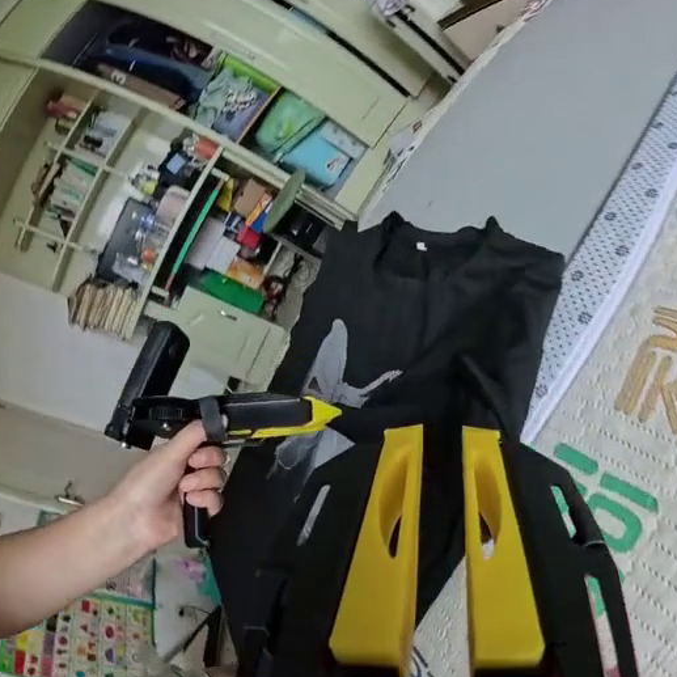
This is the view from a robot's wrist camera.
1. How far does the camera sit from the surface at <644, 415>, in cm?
15.3 centimetres
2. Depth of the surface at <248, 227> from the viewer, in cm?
229.9 centimetres
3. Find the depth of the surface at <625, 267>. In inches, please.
8.0 inches
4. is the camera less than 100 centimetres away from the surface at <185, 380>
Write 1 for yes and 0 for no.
0
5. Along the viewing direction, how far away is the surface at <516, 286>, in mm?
262 millimetres
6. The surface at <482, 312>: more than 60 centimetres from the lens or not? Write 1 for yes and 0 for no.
0
